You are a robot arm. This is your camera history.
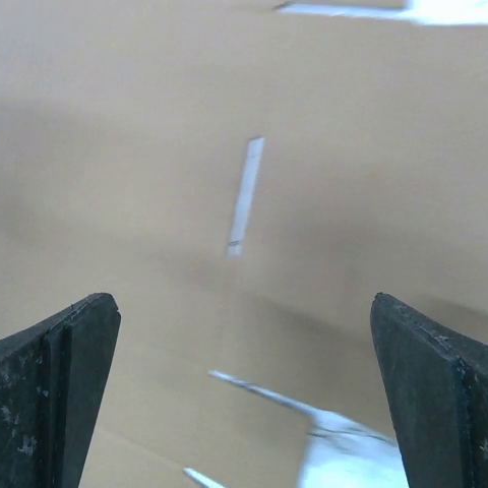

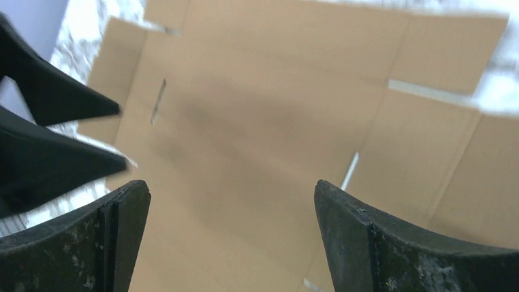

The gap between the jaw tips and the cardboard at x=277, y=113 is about 15.9 cm.
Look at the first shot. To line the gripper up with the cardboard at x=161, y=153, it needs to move 4.6 cm left.
